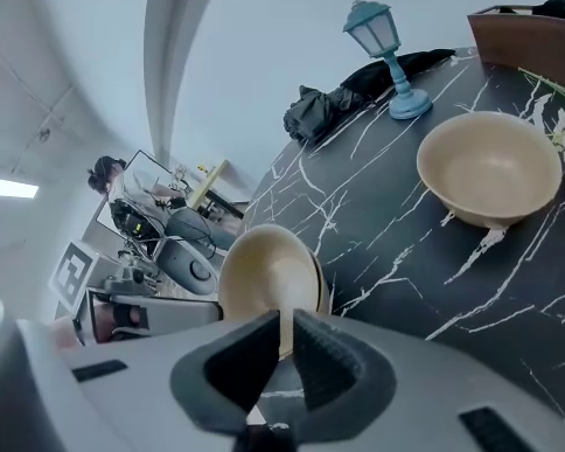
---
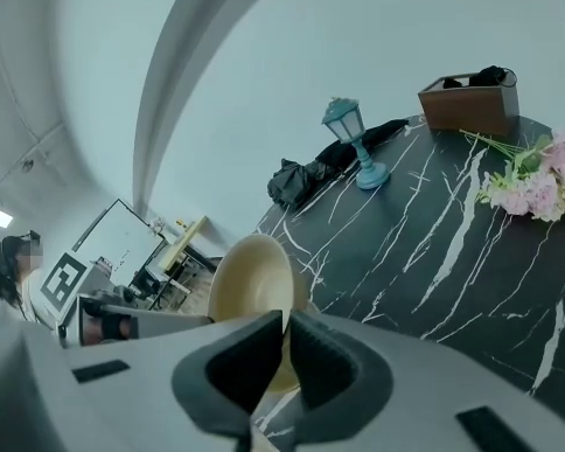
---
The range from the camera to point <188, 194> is 1451 millimeters.
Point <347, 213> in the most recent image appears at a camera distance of 338 millimeters.
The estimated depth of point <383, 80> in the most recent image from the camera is 407 millimeters.
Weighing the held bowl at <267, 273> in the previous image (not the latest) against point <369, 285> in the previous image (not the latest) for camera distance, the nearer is point <369, 285> in the previous image (not the latest).
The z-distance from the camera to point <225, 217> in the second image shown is 1484 millimeters.
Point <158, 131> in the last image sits 980 millimeters from the camera.
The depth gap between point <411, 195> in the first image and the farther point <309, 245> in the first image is 70 millimeters.
